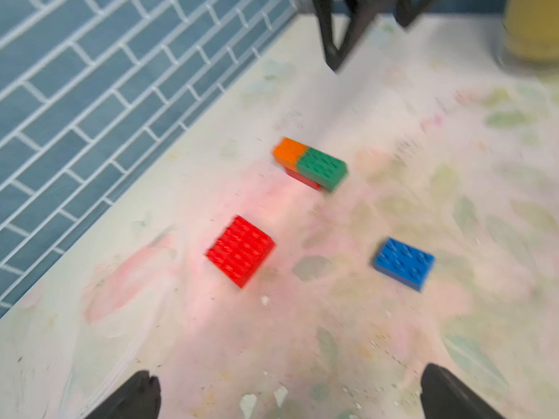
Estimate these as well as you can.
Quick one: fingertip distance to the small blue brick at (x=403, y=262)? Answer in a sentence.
The distance from the fingertips to the small blue brick at (x=403, y=262) is 21 cm.
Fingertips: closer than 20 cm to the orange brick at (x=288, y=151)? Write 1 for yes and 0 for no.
0
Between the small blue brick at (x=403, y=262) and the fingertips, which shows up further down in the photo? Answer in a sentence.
The fingertips are further down in the photo.
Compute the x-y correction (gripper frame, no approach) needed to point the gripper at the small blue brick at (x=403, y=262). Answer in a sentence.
The alignment correction needed for the small blue brick at (x=403, y=262) in the tool frame is 11 cm to the right and 7 cm down.
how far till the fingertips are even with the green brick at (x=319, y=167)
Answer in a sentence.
Along the tool axis, the green brick at (x=319, y=167) sits beyond the tool tip by 27 cm.
